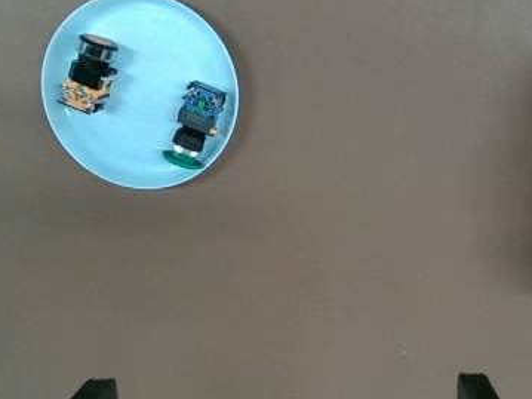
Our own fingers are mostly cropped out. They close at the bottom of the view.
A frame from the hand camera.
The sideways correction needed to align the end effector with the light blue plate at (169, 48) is 13.9 cm left.
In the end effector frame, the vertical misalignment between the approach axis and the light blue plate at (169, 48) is 14.3 cm up.
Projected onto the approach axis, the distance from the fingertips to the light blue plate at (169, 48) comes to 38.9 cm.
